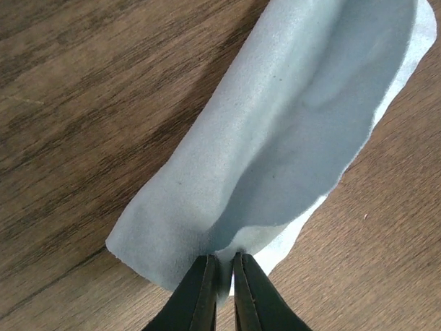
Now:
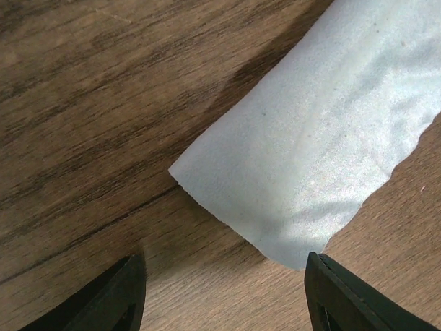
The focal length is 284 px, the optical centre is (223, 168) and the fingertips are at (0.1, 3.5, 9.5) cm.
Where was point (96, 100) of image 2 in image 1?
[20, 176]
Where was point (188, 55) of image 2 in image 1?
[103, 124]
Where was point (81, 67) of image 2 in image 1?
[2, 148]
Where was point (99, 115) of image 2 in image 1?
[25, 189]
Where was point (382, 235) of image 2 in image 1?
[331, 265]
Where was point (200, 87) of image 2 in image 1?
[119, 152]
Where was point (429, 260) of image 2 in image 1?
[385, 283]
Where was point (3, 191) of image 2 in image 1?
out of view
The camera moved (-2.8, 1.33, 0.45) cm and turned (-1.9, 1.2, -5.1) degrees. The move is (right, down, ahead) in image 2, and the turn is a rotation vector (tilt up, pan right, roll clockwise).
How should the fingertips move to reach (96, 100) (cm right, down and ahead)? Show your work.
In image 1: (20, 176)
Lens distortion: small
With the camera's turn undone = (20, 176) rotated by (1.9, -1.2, 5.1) degrees = (11, 148)
Parallax in x = 11 - 96 = -85 px
Pixels from centre = 11 - 223 = -212 px
Depth = (focal length · move right - pixels from centre · move ahead) / parallax = (284 · (-2.8) - (-212) · 0.45) / (-85) = (-795.2 - (-95.4)) / (-85) = -699.8 / (-85) = 8.2 cm
Right of the camera = (x - centre x) · depth / focal length = (96 - 223) · 8.2 / 284 = -3.7 cm
Down from the camera = (y - centre y) · depth / focal length = (100 - 168) · 8.2 / 284 = -2.0 cm
Offset = (right, down, depth) - fingertips = (-3.7, -2.0, 8.2) - (0.1, 3.5, 9.5) = (-3.8, -5.5, -1.3) cm
Between the fingers? no
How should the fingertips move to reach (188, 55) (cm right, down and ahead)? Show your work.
In image 1: (103, 124)
Lens distortion: small
With the camera's turn undone = (103, 124) rotated by (1.9, -1.2, 5.1) degrees = (100, 103)
Parallax in x = 100 - 188 = -88 px
Pixels from centre = 100 - 223 = -123 px
Depth = (focal length · move right - pixels from centre · move ahead) / parallax = (284 · (-2.8) - (-123) · 0.45) / (-88) = (-795.2 - (-55.35)) / (-88) = -739.85 / (-88) = 8.4 cm
Right of the camera = (x - centre x) · depth / focal length = (188 - 223) · 8.4 / 284 = -1.0 cm
Down from the camera = (y - centre y) · depth / focal length = (55 - 168) · 8.4 / 284 = -3.3 cm
Offset = (right, down, depth) - fingertips = (-1.0, -3.3, 8.4) - (0.1, 3.5, 9.5) = (-1.1, -6.8, -1.1) cm
Between the fingers? no
